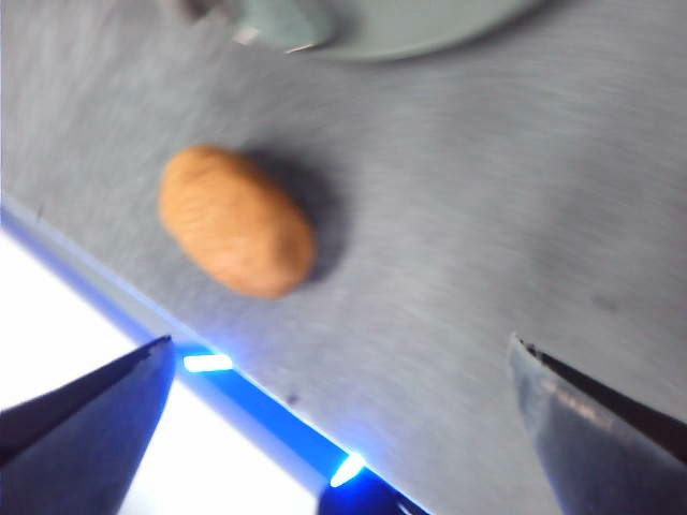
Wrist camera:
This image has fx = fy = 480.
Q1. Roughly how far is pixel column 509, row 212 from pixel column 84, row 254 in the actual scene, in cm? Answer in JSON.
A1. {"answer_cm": 26.5}

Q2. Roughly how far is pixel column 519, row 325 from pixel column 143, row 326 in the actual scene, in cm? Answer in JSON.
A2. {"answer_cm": 22.4}

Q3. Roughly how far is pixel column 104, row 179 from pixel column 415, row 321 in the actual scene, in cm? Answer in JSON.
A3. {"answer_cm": 22.1}

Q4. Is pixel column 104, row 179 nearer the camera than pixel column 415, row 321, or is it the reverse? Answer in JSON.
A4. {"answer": "pixel column 415, row 321"}

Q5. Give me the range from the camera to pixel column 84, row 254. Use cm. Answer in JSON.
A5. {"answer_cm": 31.8}

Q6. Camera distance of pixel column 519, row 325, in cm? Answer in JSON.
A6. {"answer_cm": 23.0}

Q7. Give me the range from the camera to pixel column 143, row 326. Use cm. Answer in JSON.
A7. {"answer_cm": 30.6}

